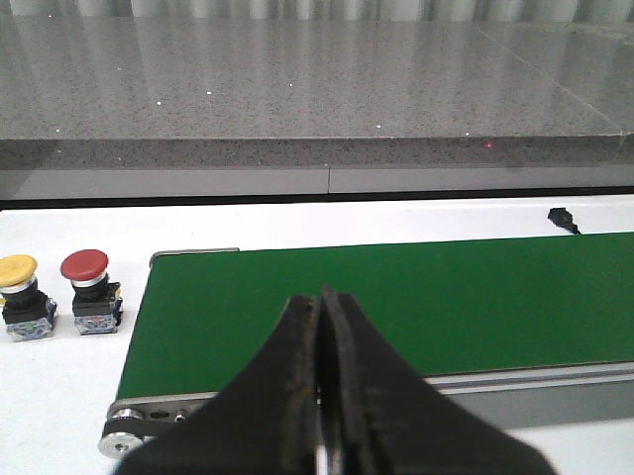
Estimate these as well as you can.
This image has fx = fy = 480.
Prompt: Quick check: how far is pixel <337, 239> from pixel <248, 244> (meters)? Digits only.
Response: 0.106

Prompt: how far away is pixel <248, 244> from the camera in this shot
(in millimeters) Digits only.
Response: 569

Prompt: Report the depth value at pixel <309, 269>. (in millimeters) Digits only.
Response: 431

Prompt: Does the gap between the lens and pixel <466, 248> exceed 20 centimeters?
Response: Yes.

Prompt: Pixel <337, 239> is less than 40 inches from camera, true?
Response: Yes.

